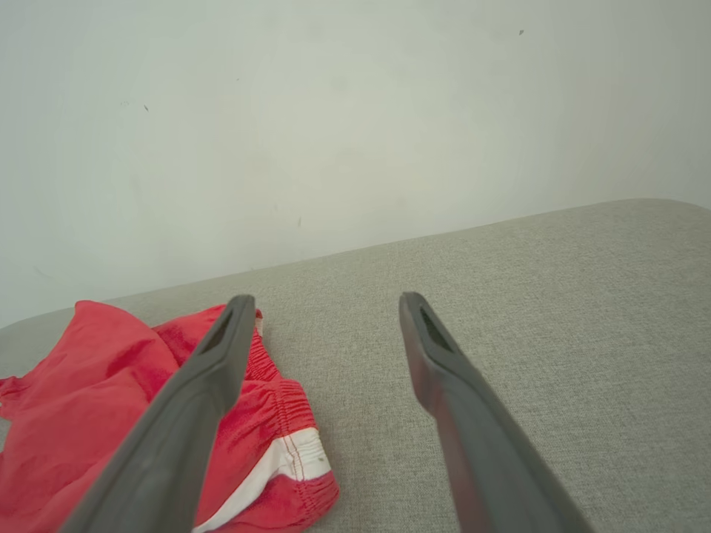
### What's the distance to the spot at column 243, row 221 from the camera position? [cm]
65.3 centimeters

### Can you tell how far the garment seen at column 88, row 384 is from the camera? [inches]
10.0 inches

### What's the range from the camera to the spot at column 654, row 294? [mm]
268 millimeters

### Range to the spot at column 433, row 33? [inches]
20.6 inches

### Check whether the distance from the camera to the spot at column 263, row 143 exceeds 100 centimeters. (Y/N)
N

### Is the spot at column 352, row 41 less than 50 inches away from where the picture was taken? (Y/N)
Y

